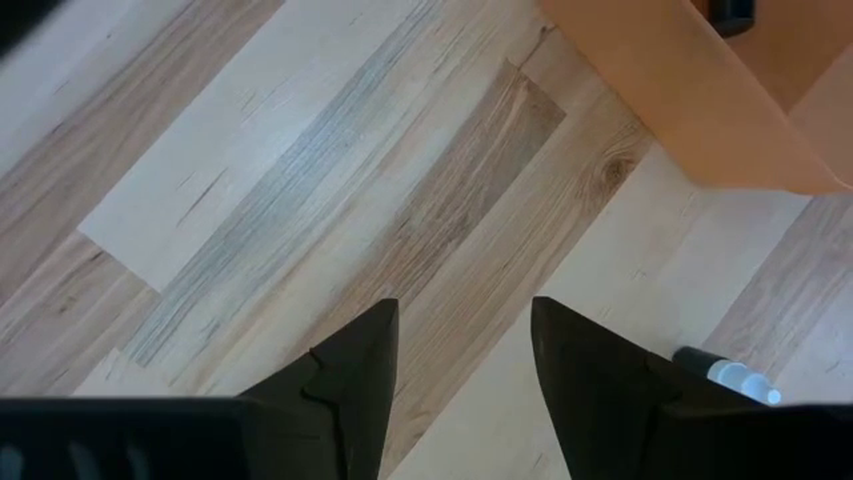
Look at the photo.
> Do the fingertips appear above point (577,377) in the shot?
Yes.
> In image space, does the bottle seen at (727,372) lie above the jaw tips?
No.
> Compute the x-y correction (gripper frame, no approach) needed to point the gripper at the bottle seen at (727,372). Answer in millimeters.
Go 121 millimeters to the right and 62 millimeters down.
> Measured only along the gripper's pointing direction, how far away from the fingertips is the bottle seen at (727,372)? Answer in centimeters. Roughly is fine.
About 6 centimeters, forward only.
